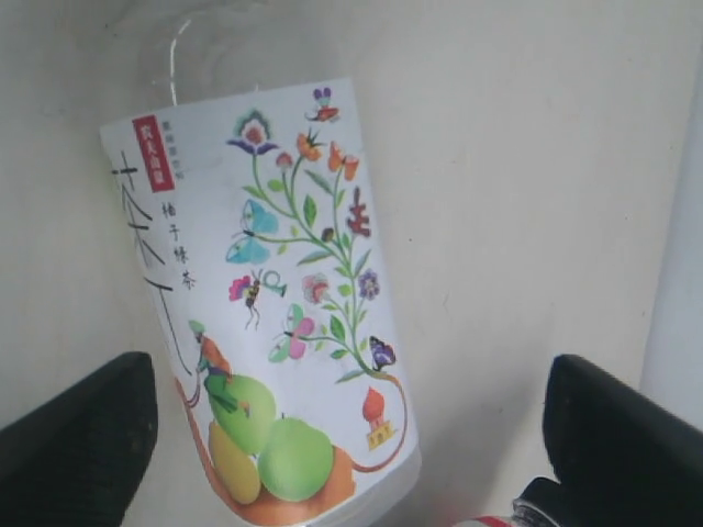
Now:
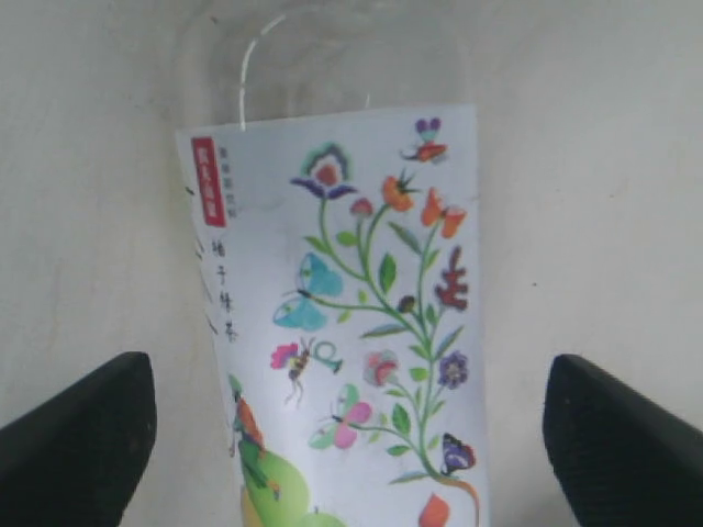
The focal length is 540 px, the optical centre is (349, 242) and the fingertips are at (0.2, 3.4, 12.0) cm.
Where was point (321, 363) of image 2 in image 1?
[270, 290]
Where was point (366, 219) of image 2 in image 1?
[288, 168]
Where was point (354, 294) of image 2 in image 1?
[287, 230]
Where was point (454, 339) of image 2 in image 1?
[366, 260]
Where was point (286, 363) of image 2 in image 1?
[242, 294]
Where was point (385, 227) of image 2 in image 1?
[303, 174]
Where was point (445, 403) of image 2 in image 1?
[367, 312]
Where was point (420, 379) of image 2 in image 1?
[346, 294]
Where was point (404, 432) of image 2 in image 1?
[341, 338]
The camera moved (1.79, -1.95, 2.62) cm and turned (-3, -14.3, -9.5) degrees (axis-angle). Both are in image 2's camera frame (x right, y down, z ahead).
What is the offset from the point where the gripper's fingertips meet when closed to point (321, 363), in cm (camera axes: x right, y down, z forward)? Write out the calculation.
Same point in image 1: (270, 290)
Lens distortion: small
With the camera's turn undone = (270, 290) rotated by (3, 14.3, 9.5) degrees = (401, 259)
Shift in y = 259 − 363 = -104 px
Pixels from centre = 259 − 242 = 17 px
Depth = (focal length × move down − pixels from centre × move ahead) / shift = (540 × (-1.95) − 17 × 2.62) / (-104) = (-1053 − 44.54) / (-104) = -1097.54 / (-104) = 10.6 cm
Right of the camera = (x − centre x) × depth / focal length = (321 − 349) × 10.6 / 540 = -0.5 cm
Down from the camera = (y − centre y) × depth / focal length = (363 − 242) × 10.6 / 540 = 2.4 cm
From the fingertips = (right, down, depth) − fingertips = (-0.5, 2.4, 10.6) − (0.2, 3.4, 12.0) = (-0.7, -1.0, -1.4) cm
If I closed now, would that point be between the fingertips? maybe
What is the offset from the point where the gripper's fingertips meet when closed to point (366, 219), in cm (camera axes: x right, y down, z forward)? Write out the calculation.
Same point in image 1: (288, 168)
Lens distortion: small
With the camera's turn undone = (288, 168) rotated by (3, 14.3, 9.5) degrees = (439, 140)
Shift in y = 140 − 219 = -79 px
Pixels from centre = 140 − 242 = -102 px
Depth = (focal length × move down − pixels from centre × move ahead) / shift = (540 × (-1.95) − (-102) × 2.62) / (-79) = (-1053 − (-267.24)) / (-79) = -785.76 / (-79) = 9.9 cm
Right of the camera = (x − centre x) × depth / focal length = (366 − 349) × 9.9 / 540 = 0.3 cm
Down from the camera = (y − centre y) × depth / focal length = (219 − 242) × 9.9 / 540 = -0.4 cm
From the fingertips = (right, down, depth) − fingertips = (0.3, -0.4, 9.9) − (0.2, 3.4, 12.0) = (0.1, -3.8, -2.1) cm
If I closed now, would that point be between the fingertips? no
